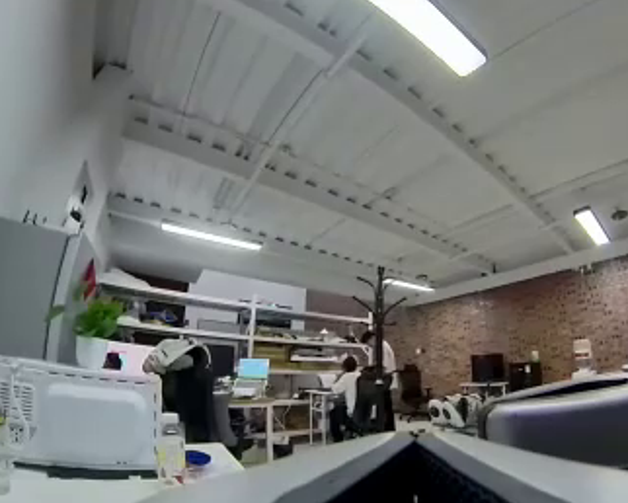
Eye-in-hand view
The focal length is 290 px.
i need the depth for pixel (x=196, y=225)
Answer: 3.83 meters.
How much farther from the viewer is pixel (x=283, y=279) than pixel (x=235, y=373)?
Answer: 1.34 meters.
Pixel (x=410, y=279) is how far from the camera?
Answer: 4.28 meters.
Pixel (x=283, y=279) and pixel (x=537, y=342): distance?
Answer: 3.84 meters.
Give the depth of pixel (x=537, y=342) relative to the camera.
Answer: 3.22 meters.
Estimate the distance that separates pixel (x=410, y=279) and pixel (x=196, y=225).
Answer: 3.08 meters.
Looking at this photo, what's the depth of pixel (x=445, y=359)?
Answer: 4.33 meters.
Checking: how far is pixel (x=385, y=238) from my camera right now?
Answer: 3.91 meters.
